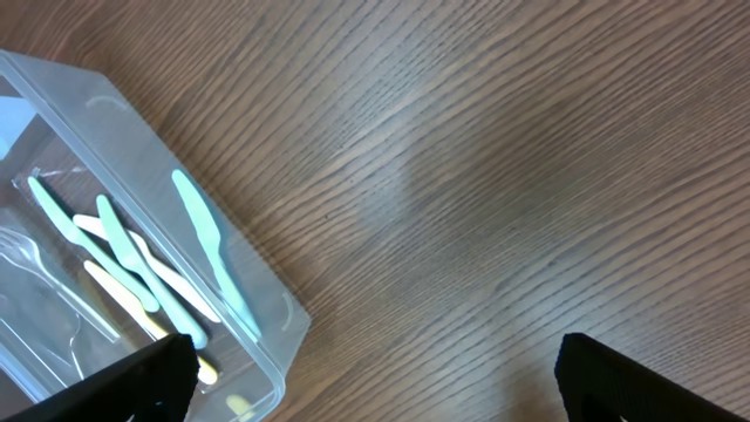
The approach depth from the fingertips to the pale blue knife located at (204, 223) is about 22.8 cm.
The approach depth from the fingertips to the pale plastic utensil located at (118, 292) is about 23.3 cm.
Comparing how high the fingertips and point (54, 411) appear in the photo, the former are higher.
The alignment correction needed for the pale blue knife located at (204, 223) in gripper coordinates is 15.0 cm to the left and 7.9 cm down.
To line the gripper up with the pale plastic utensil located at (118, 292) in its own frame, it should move 25.2 cm to the left and 15.9 cm down.
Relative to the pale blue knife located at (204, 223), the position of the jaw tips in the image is lower.
